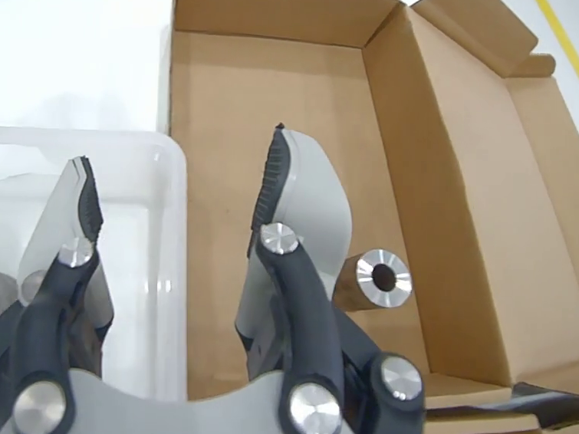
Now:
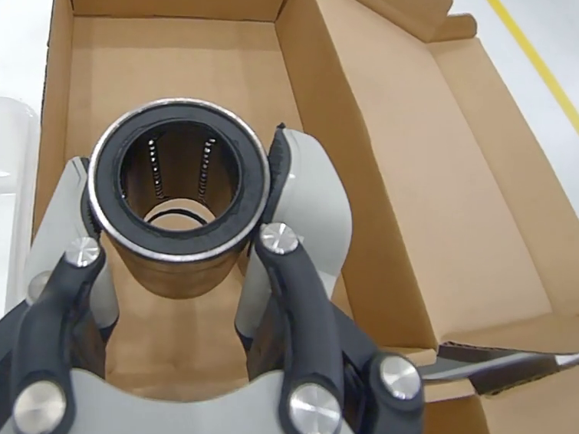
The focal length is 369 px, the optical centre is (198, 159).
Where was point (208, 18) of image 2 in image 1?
[298, 40]
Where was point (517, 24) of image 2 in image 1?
[571, 40]
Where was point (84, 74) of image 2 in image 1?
[184, 91]
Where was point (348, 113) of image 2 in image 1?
[442, 157]
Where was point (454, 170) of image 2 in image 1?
[528, 215]
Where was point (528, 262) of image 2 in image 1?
out of view
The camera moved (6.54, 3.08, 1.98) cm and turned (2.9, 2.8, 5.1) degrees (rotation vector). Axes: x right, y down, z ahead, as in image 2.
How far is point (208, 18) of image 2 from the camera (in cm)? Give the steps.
In image 1: (298, 40)
Lens distortion: small
Without the rotation = (298, 40) rotated by (-2.9, -2.8, -5.1) degrees = (268, 54)
Shift in x = 268 - 208 = 60 px
Pixels from centre = 268 - 198 = 70 px
Depth = (focal length * move right - pixels from centre * move ahead) / shift = (369 * 6.54 - 70 * 1.98) / 60 = (2413.26 - 138.6) / 60 = 2274.66 / 60 = 37.9 cm
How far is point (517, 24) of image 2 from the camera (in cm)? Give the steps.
In image 1: (571, 40)
Lens distortion: too large to triangulate
Depth: about 156.9 cm
